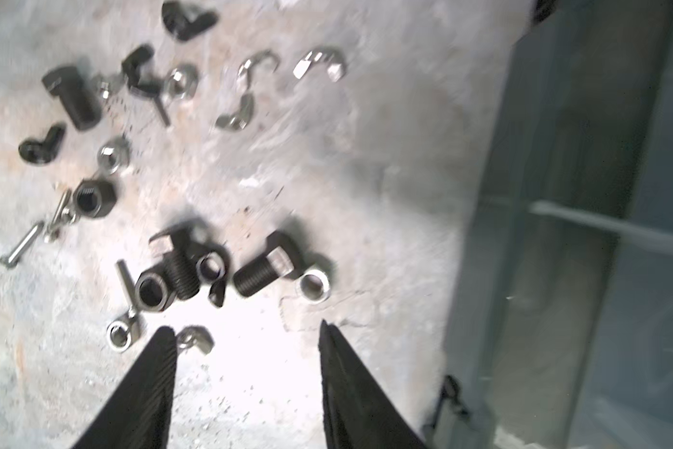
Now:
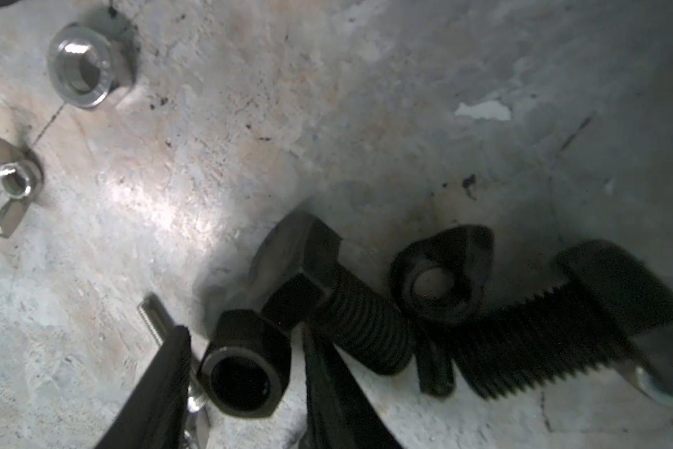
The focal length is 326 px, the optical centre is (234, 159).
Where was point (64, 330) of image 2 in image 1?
[78, 279]
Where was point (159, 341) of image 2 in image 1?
[122, 283]
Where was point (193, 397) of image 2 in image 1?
[131, 309]
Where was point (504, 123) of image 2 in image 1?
[256, 187]
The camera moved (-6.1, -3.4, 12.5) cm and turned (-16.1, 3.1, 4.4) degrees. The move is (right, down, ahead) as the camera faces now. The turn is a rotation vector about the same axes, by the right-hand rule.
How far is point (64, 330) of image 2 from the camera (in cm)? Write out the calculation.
Same point in image 1: (78, 279)
Lens distortion: small, but non-square pixels can throw off triangulation
Depth by eye: about 11.3 cm
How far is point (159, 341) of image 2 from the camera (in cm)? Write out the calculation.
Same point in image 1: (122, 283)
Lens distortion: small, but non-square pixels can throw off triangulation
Depth by eye: about 10.1 cm
